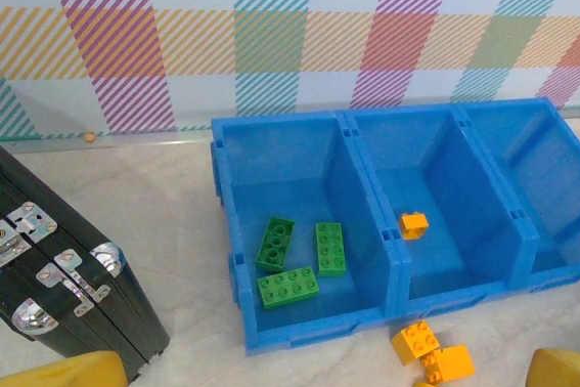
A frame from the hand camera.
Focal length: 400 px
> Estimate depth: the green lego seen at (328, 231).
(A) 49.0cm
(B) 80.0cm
A
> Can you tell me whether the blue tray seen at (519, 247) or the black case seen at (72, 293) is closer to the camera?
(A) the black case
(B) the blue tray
A
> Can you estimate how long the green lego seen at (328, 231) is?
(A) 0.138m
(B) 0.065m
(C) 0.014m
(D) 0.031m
B
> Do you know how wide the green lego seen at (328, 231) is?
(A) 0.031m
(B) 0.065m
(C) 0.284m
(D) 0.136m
A
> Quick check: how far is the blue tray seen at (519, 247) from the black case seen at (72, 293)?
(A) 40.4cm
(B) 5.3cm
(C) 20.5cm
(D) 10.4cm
A
